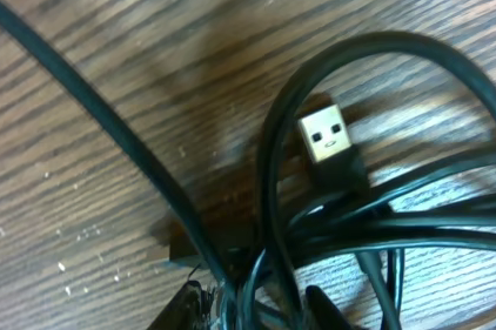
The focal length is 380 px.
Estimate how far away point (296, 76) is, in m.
0.101
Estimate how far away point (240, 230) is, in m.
0.118
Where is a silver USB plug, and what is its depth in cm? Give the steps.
Position in the image: (323, 129)
Edge pixels: (316, 112), (333, 155)
Apparent span = sqrt((333 - 316)^2 + (155 - 112)^2) = 46 px
True span ≈ 1.2 cm
Distance from the camera = focal length * true span / apparent span = 380 * 1.2 / 46 = 9.9 cm
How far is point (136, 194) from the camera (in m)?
0.120
